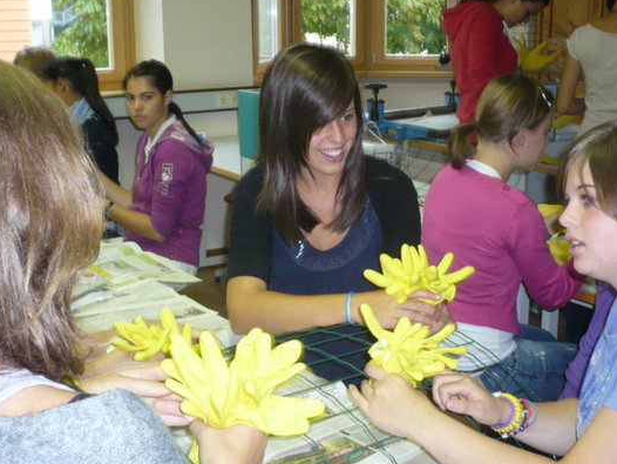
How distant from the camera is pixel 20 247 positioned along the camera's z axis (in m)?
0.63

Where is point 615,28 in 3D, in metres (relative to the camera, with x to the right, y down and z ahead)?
(1.24, -0.82, 3.06)

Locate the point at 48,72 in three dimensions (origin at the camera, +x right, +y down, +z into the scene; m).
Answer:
(-1.04, -0.64, 3.05)

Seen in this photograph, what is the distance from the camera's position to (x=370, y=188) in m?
1.67

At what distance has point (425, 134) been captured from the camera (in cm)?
351

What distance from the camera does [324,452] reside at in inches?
44.8

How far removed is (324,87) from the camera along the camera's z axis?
1532mm

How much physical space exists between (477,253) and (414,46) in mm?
3888

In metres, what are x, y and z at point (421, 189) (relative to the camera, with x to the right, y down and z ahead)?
(0.45, -0.17, 2.99)

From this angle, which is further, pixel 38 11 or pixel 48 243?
pixel 38 11

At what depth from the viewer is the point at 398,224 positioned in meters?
1.67

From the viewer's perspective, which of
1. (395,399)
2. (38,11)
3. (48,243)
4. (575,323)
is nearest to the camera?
(48,243)

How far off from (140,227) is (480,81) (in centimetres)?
155

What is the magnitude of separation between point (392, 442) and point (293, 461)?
6.4 inches

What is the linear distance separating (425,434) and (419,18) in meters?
4.81

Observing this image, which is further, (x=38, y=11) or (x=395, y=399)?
(x=38, y=11)

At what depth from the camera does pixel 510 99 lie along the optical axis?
1994 mm

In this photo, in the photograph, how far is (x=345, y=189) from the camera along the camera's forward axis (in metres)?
1.65

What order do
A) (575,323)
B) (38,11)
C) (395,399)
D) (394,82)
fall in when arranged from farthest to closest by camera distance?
1. (394,82)
2. (38,11)
3. (575,323)
4. (395,399)

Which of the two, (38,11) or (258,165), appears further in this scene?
(38,11)

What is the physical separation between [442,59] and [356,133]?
2.53 m

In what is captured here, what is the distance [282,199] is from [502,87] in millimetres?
796

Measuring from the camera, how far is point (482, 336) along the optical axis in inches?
72.4
